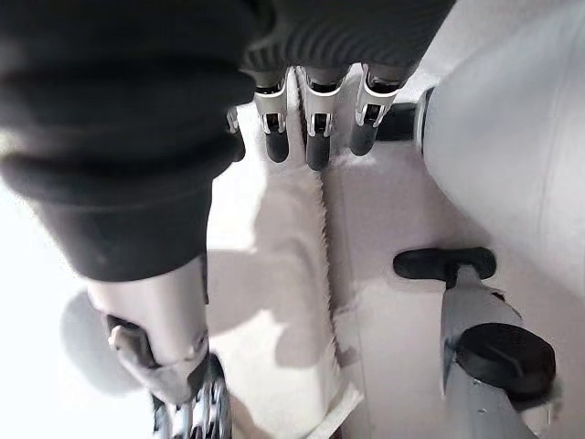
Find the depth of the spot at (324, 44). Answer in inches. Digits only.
2.8
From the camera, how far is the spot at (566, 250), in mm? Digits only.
151
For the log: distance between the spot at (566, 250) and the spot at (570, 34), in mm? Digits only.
108
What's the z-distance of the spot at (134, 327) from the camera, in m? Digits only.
0.092
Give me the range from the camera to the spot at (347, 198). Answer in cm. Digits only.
62.2
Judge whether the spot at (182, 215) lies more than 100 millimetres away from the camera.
no
